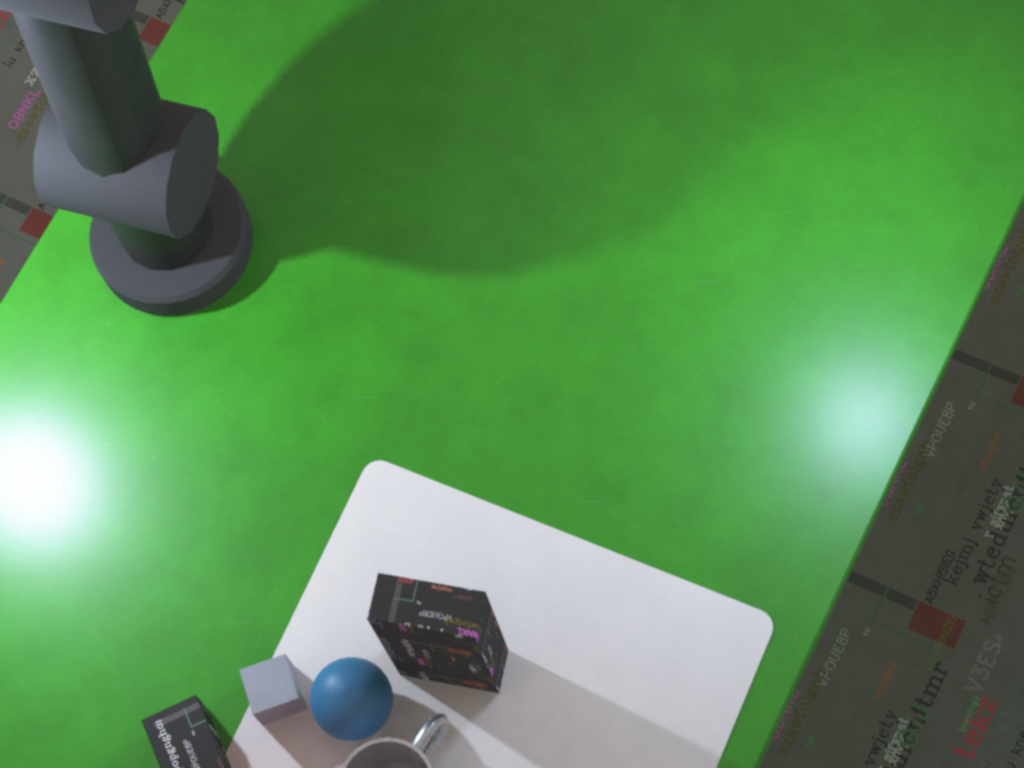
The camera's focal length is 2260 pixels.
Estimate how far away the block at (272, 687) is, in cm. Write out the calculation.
Physical size ≈ 4.9 cm
Endpoints: (263, 661), (283, 717)
Apparent size = √((283 - 263)² + (717 - 661)²) = 59 px
Distance = focal length · physical size / apparent size = 2260 · 4.9 / 59 = 187.7 cm
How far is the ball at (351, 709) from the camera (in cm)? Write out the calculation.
Physical size ≈ 6.5 cm
Endpoints: (351, 657), (351, 740)
Apparent size = 740 - 657 = 83 px
Distance = focal length · physical size / apparent size = 2260 · 6.5 / 83 = 177.0 cm
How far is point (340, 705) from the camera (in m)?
1.774
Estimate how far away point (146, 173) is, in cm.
179.4
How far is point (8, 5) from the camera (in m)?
1.600
